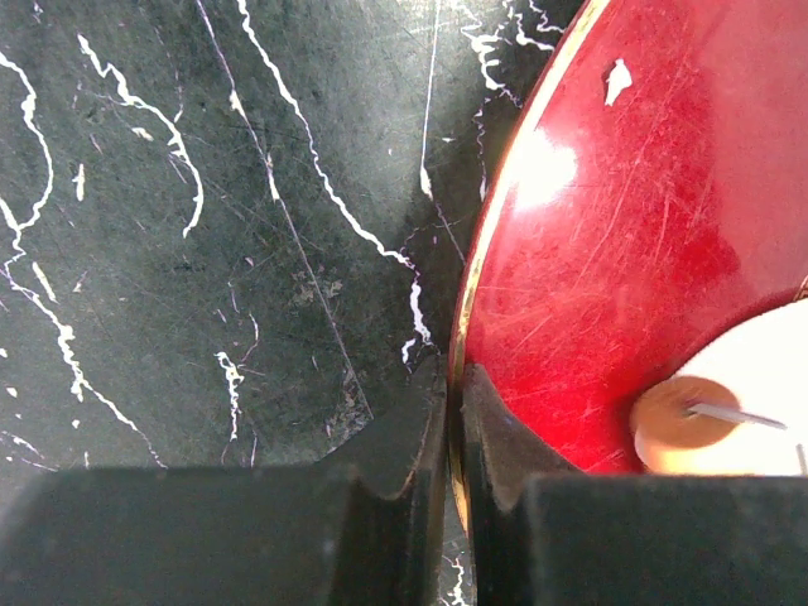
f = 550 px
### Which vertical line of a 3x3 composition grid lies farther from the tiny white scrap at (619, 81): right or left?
Left.

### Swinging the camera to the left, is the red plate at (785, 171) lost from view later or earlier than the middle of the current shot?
Earlier.

